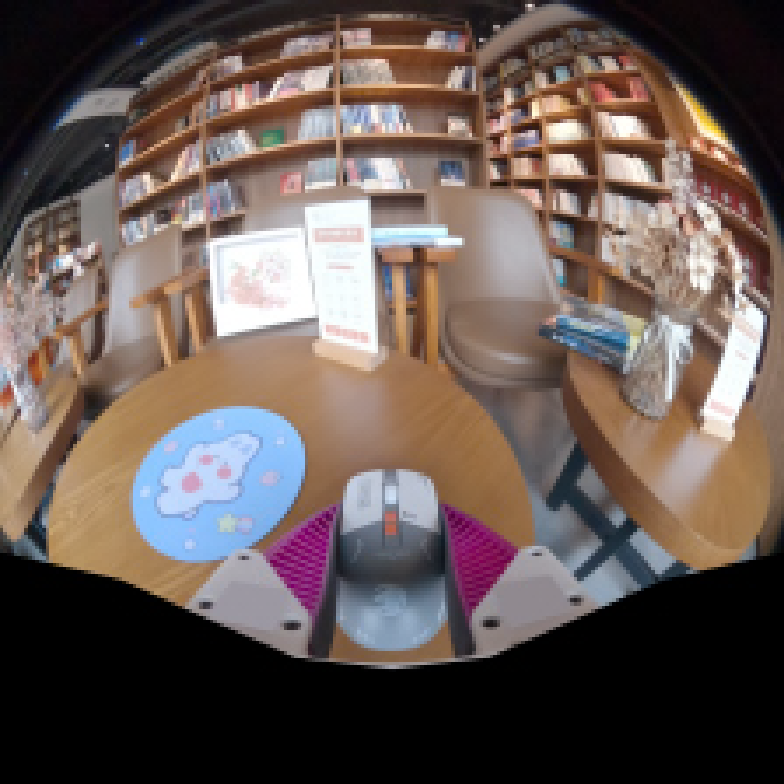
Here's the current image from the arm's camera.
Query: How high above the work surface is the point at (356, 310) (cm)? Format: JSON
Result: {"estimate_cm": 7}
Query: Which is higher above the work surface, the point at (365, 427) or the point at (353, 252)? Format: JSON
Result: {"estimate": "point at (353, 252)"}
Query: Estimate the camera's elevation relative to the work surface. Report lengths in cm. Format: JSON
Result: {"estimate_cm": 21}
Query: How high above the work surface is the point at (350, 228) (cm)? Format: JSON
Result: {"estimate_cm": 18}
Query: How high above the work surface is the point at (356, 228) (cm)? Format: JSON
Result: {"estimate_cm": 18}
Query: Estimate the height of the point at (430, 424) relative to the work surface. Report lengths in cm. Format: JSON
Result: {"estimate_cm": 0}
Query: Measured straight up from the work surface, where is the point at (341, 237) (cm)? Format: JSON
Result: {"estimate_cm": 17}
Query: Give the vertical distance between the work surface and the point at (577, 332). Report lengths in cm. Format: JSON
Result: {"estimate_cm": 3}
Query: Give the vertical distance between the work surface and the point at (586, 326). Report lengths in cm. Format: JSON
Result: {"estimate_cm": 4}
